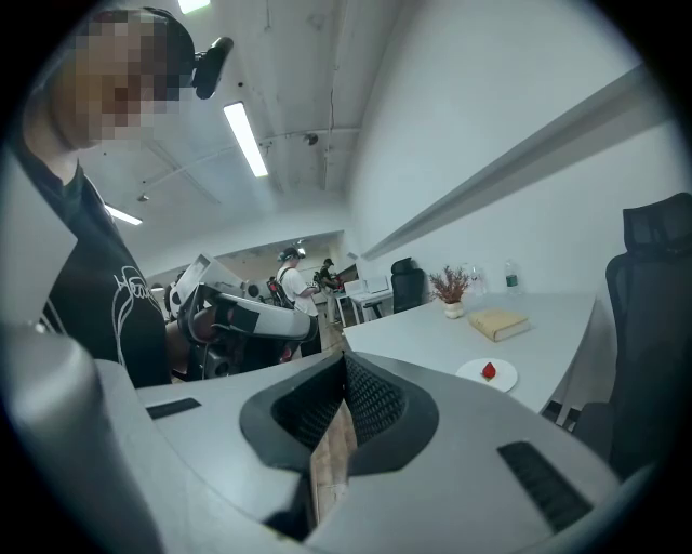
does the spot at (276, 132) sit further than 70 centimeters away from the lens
Yes.
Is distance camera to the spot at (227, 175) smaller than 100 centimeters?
No.
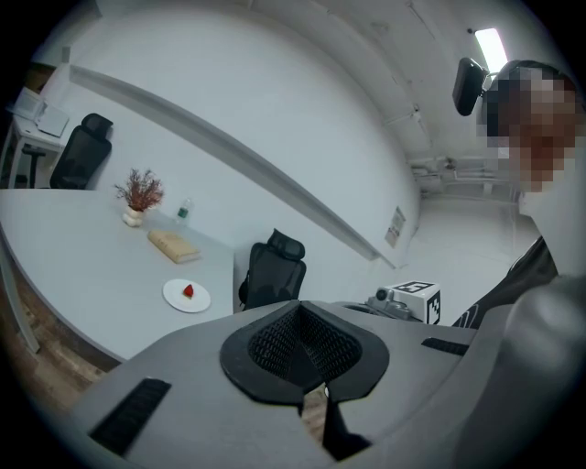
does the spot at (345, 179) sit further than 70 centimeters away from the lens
Yes.
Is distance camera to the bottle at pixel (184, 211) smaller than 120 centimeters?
Yes.
